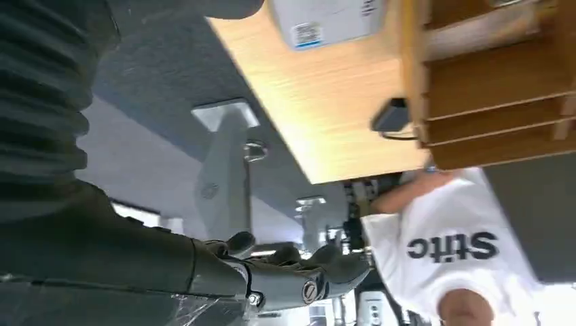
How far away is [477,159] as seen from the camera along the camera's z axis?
25.6cm

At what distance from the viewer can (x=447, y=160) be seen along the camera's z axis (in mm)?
265

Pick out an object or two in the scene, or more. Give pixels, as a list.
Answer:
- sensor [326,20]
- box [490,88]

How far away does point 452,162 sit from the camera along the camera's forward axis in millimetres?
263
